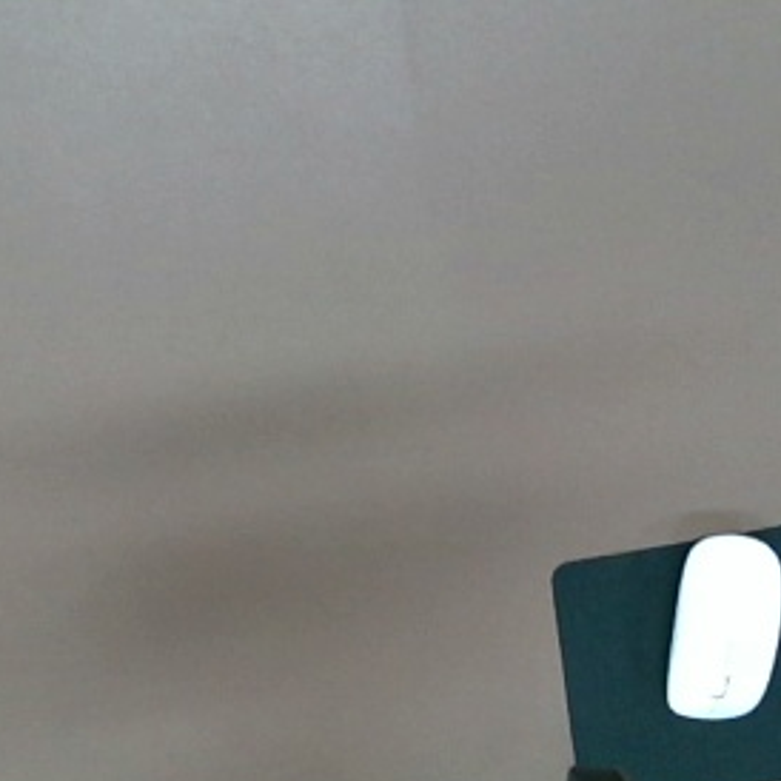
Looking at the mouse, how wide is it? approximately 2.4 in
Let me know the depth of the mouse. approximately 24.6 in
